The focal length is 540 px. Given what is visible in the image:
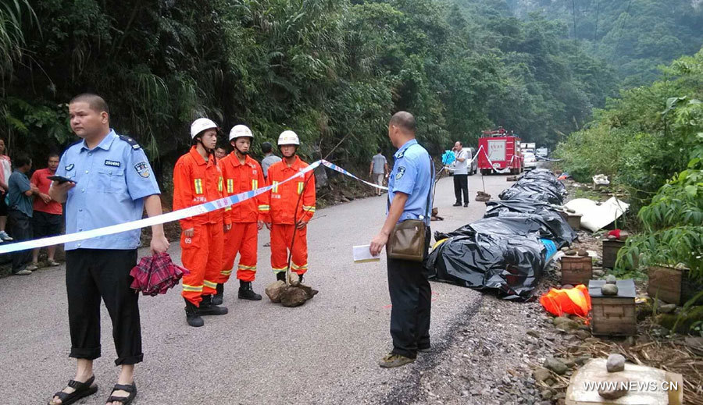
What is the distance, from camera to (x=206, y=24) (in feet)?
38.9

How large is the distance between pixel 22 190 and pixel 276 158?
398cm

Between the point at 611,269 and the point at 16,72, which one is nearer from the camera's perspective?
the point at 611,269

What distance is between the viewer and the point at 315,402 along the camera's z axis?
356 cm

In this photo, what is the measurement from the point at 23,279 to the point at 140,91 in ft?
14.6

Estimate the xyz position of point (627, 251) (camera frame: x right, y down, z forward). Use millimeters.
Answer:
(2636, 470, 5148)

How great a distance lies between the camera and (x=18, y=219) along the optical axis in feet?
25.6

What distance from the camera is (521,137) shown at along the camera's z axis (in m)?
55.4

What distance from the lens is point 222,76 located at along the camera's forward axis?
12.7 meters

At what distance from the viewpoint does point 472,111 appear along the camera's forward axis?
119 ft

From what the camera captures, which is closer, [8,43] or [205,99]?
[8,43]

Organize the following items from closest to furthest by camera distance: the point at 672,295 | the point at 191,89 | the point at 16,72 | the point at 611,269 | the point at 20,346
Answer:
the point at 20,346, the point at 672,295, the point at 611,269, the point at 16,72, the point at 191,89

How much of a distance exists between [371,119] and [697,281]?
16.2 m

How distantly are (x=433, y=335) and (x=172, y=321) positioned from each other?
100 inches

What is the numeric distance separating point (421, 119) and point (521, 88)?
68.9 ft

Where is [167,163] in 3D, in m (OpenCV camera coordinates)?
(-4.29, -0.91, 12.59)

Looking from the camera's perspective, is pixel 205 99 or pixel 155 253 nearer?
pixel 155 253

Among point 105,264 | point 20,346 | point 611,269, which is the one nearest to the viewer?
point 105,264

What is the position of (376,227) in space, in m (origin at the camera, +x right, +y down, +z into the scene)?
(0.52, 0.53, 11.44)

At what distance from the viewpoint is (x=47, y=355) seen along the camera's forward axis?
4480 millimetres

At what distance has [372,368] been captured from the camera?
4.11 m

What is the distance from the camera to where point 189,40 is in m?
11.4

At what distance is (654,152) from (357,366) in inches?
303
